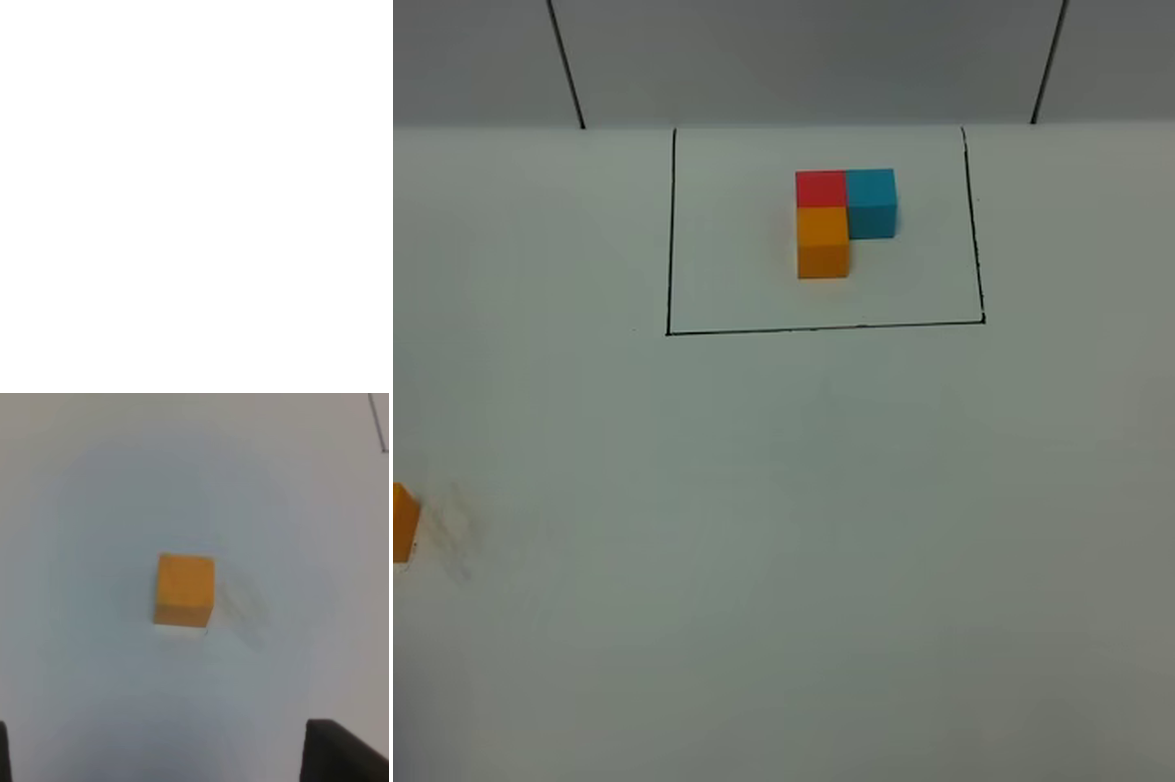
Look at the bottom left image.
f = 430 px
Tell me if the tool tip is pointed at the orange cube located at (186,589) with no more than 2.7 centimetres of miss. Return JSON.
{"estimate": false}
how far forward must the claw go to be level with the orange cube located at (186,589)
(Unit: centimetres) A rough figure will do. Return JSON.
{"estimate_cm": 23}
